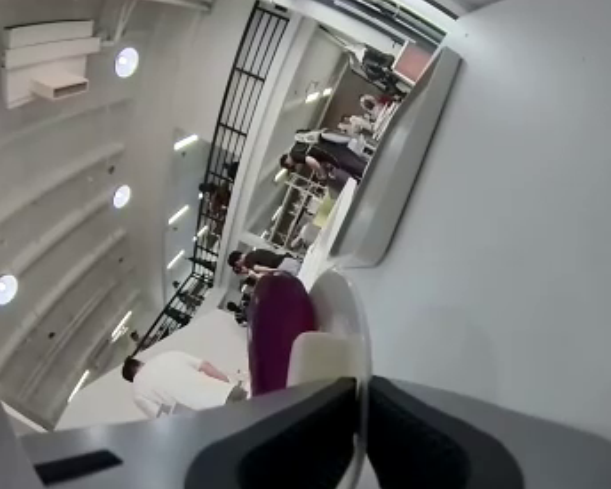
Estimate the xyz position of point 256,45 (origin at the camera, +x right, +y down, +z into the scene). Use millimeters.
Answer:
(-1030, -3638, 4363)

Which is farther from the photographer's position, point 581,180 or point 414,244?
point 414,244

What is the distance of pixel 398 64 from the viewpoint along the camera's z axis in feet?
8.831

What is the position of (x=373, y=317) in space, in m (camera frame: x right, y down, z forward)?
(0.070, 0.077, 0.267)

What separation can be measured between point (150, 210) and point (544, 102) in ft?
22.539

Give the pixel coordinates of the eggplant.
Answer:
(279, 326)

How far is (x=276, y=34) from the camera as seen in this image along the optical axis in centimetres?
421.5

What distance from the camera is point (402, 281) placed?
0.781 feet

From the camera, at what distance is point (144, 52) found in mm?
4182

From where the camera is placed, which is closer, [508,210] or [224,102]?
[508,210]

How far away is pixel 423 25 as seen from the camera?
185.9 cm

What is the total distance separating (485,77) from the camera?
0.230m

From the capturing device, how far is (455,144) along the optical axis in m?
0.244

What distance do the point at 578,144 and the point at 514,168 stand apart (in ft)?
0.162

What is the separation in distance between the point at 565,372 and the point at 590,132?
12.1 cm

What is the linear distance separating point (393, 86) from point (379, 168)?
3.559 m

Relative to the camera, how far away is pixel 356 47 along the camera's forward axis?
10.902 feet

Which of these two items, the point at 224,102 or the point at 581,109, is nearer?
the point at 581,109
